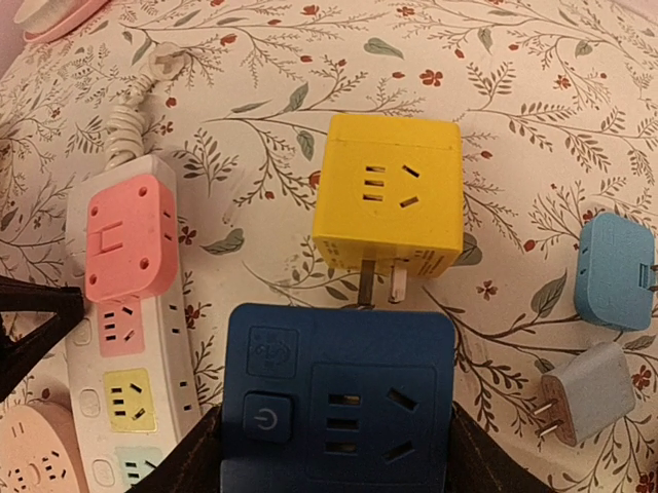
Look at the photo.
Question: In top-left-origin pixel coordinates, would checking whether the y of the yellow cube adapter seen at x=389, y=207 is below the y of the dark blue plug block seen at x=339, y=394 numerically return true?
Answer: yes

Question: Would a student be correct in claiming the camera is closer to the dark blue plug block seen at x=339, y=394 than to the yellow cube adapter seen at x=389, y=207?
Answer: yes

